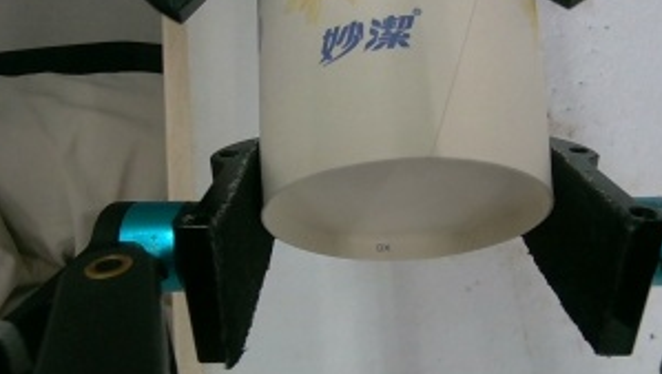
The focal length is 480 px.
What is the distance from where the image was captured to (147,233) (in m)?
0.08

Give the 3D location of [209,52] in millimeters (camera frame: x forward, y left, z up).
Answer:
(252, 62, 69)

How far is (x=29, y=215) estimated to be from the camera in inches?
14.30

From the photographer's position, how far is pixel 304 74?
79 millimetres

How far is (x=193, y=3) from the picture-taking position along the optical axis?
9.9 centimetres

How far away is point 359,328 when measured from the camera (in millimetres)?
211

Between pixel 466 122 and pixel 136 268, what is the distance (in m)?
0.05

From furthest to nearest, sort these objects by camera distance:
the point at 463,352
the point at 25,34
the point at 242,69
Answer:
the point at 25,34 > the point at 242,69 > the point at 463,352

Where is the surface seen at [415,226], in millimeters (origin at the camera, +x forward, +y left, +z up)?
(99, -18, -8)

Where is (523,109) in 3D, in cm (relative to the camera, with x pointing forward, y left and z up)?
(7.9, -3.2, 1.3)

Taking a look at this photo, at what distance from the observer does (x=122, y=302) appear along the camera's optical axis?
0.06 meters

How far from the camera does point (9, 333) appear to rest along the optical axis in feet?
0.23

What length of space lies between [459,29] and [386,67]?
1.4 centimetres

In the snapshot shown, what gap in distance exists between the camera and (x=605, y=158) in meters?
0.23

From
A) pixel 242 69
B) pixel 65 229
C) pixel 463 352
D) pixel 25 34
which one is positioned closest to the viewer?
pixel 463 352

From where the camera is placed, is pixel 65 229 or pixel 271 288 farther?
pixel 65 229

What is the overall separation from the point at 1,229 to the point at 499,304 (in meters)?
0.34

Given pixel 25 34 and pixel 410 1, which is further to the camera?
pixel 25 34

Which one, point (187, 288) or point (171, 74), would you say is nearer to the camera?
point (187, 288)

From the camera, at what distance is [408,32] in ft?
0.24

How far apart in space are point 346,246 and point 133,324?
5.3 centimetres

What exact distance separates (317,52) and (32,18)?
1.12 m
